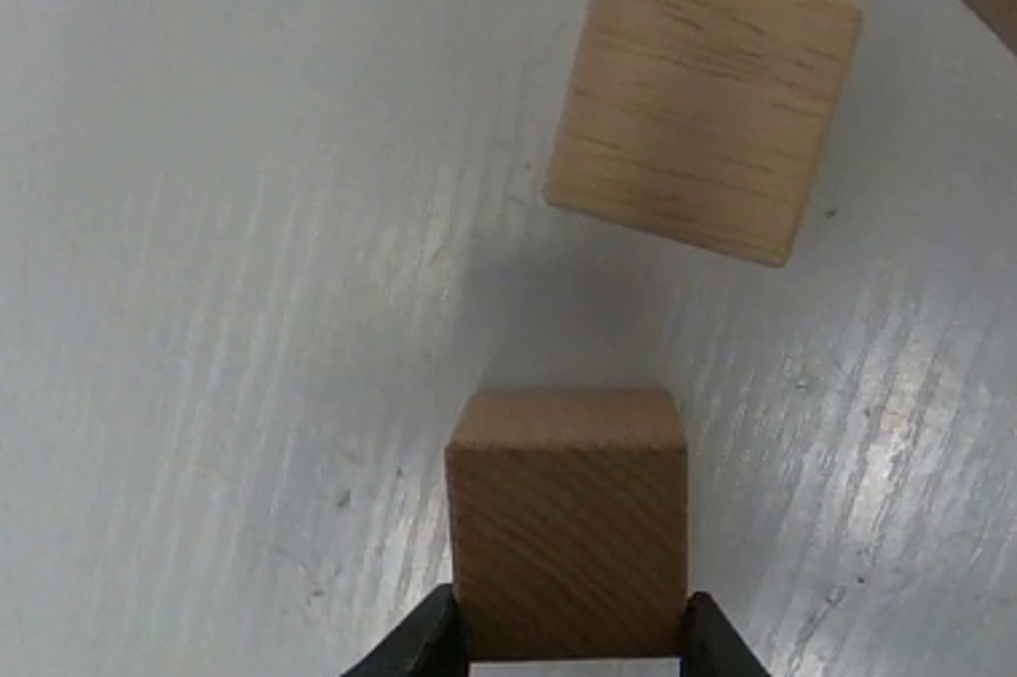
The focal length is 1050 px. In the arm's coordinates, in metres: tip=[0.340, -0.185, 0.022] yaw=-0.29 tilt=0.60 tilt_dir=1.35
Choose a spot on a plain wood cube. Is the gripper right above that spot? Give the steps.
Plain wood cube: at (568, 509)
Spot straight below the gripper: (575, 612)
Gap right in the picture ≈ 0.000 m
Gap up in the picture ≈ 0.020 m
Picture right, in the arm's axes = (cos(yaw), sin(yaw)) = (cos(-0.29), sin(-0.29)) = (0.958, -0.286)
Picture up, in the arm's axes = (-sin(yaw), cos(yaw)) = (0.286, 0.958)
Move = gap right × picture right + gap up × picture up = 0.000 × (0.958, -0.286) + 0.020 × (0.286, 0.958) = (0.006, 0.019) m
Goal = tip + move = (0.340, -0.185) + (0.006, 0.019) = (0.346, -0.166) m
Distance to move = √(0.006² + 0.019²) = 0.01992 m
Lined up (within 0.02 m)? 0.01992 < 0.02, so yes
